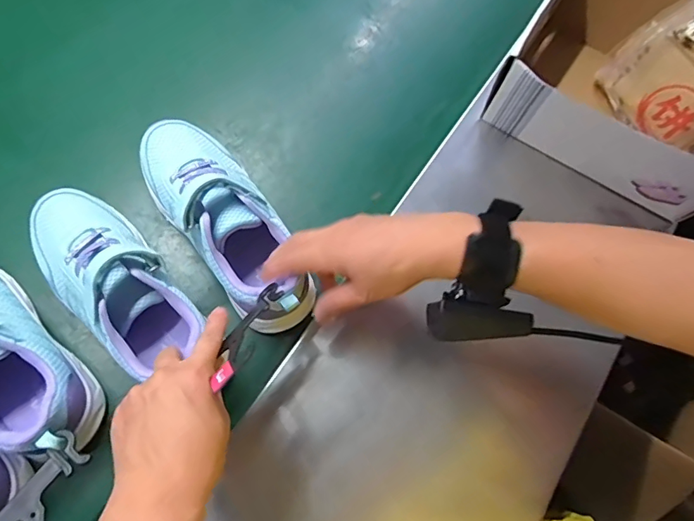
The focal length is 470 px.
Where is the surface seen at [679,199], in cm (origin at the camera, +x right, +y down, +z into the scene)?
(31.4, -5.8, 47.8)

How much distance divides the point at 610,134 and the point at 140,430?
0.458m

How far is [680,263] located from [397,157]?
275mm

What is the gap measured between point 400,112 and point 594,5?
0.801ft

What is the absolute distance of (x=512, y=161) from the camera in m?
0.530

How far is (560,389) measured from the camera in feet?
1.533

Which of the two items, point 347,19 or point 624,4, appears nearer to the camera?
point 624,4

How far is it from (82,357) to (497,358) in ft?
1.327

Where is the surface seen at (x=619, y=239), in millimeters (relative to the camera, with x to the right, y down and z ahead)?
(175, -13, 321)

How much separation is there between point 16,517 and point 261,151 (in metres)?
0.381

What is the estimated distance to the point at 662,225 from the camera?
514 mm

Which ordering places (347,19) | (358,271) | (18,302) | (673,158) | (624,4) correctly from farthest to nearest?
1. (347,19)
2. (624,4)
3. (673,158)
4. (18,302)
5. (358,271)

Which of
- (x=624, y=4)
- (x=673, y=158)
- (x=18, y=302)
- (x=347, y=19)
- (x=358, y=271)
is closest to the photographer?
(x=358, y=271)

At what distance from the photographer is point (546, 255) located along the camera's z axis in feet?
1.039

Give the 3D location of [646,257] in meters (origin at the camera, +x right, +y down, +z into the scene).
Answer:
(0.185, -0.002, 0.311)

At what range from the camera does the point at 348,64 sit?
0.568m

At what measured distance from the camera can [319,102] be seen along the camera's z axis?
534 millimetres

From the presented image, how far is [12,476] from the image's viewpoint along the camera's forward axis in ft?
1.161

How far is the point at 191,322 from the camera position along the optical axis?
1.236ft

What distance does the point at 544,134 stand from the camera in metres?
0.494

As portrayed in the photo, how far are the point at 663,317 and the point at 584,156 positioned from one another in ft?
0.739

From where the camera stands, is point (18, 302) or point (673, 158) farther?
point (673, 158)

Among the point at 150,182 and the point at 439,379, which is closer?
the point at 150,182
